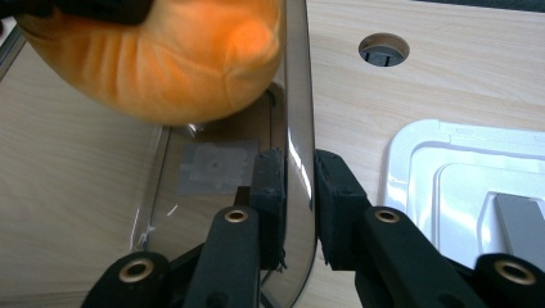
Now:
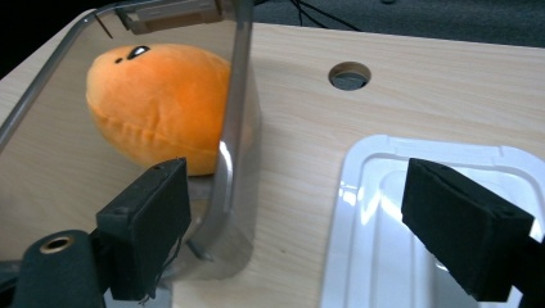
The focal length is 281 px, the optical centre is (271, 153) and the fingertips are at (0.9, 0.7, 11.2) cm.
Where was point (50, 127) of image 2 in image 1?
[29, 110]
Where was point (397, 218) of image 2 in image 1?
[460, 222]
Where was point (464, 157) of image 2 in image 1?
[531, 146]
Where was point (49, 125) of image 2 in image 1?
[27, 106]
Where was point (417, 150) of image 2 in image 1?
[474, 139]
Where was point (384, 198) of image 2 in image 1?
[441, 196]
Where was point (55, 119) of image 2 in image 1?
[35, 99]
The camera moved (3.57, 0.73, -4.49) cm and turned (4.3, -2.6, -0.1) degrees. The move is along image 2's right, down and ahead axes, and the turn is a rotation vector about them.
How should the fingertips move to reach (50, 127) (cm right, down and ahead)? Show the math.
Match in image 1: (29, 110)
Lens distortion: small
Corrected for the turn = (29, 110) rotated by (-4.3, 2.6, 0.1) degrees = (52, 132)
Disparity in y = 132 - 127 = 5 px, too small to triangulate
Depth ≈ 20.5 cm
Right of the camera ≈ -16.4 cm
Down from the camera ≈ -1.9 cm
From the fingertips = (right, down, depth) - fingertips = (-16.4, -1.9, 20.5) - (0.9, 0.7, 11.2) = (-17.3, -2.6, 9.3) cm
If I closed now, would that point be between the fingertips? no
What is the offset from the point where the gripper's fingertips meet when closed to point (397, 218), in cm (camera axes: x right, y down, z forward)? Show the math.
Match in image 1: (460, 222)
Lens distortion: small
Corrected for the turn = (460, 222) rotated by (-4.3, 2.6, 0.1) degrees = (483, 248)
Disparity in x = 483 - 397 = 86 px
Pixels from centre = 483 - 271 = 212 px
Depth = (focal length * move right - pixels from centre * move ahead) / disparity = (281 * 3.57 - 212 * (-4.49)) / 86 = (1003.17 - (-951.88)) / 86 = 1955.05 / 86 = 22.7 cm
Right of the camera = (x - centre x) * depth / focal length = (397 - 271) * 22.7 / 281 = 10.2 cm
Down from the camera = (y - centre y) * depth / focal length = (218 - 153) * 22.7 / 281 = 5.3 cm
From the fingertips = (right, down, depth) - fingertips = (10.2, 5.3, 22.7) - (0.9, 0.7, 11.2) = (9.3, 4.6, 11.5) cm
If I closed now, would that point be between the fingertips? no
